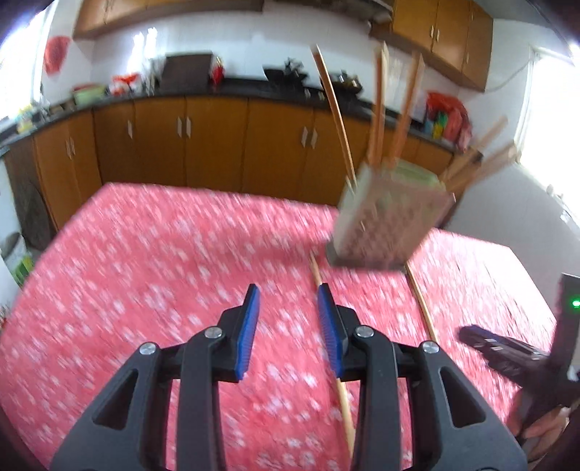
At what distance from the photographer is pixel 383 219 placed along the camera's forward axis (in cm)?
24.5

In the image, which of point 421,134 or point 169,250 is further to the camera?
point 421,134

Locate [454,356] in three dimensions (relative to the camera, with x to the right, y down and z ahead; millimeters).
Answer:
(215, 156, 197)

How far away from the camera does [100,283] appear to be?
190 millimetres

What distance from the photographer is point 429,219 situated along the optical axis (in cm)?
24.6

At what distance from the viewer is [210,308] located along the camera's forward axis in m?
0.212

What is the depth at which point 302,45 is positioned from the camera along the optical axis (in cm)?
124.9

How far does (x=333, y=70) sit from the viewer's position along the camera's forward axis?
1.406m

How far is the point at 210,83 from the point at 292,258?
1.731 metres

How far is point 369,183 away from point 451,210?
6.829ft

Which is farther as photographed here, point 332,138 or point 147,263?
point 332,138

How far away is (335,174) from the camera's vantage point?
1427 millimetres

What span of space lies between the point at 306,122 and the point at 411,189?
115.4 cm

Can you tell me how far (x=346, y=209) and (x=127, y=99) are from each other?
1.505 m

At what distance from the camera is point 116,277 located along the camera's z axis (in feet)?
0.668

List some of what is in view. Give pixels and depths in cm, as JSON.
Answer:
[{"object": "holder", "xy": [388, 224], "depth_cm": 25.1}, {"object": "red flowered tablecloth", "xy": [145, 261], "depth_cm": 23.5}]

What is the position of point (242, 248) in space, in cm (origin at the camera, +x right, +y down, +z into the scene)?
(-6.1, 1.6, 29.0)

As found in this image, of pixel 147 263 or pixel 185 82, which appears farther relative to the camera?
pixel 185 82
